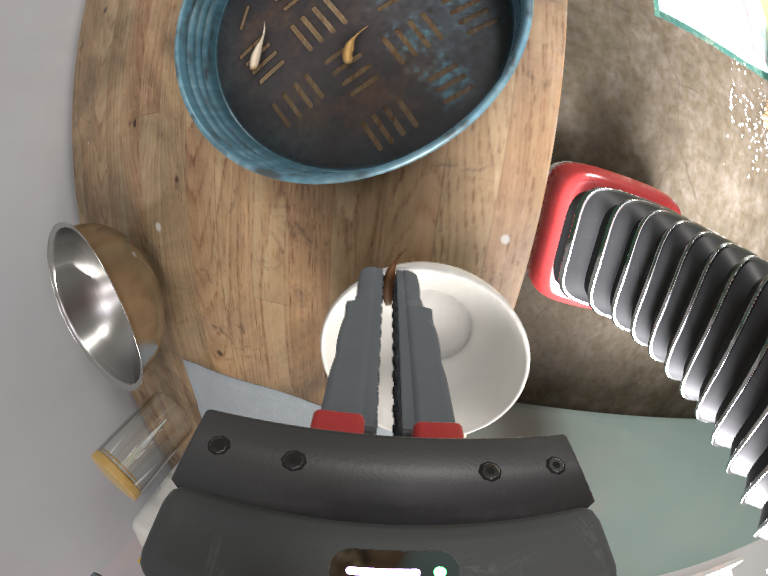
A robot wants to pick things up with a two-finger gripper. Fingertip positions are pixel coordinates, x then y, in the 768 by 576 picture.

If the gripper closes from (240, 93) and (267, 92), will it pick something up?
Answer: No

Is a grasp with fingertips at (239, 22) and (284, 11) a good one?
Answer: No

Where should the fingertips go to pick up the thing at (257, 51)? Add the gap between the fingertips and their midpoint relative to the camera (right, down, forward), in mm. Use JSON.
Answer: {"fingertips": [[246, 53], [274, 52]], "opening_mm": 29, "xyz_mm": [-104, -197, 208]}

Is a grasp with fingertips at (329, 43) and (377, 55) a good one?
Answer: Yes

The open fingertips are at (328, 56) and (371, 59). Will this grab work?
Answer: Yes

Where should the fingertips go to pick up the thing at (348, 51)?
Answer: [[330, 45], [375, 53]]

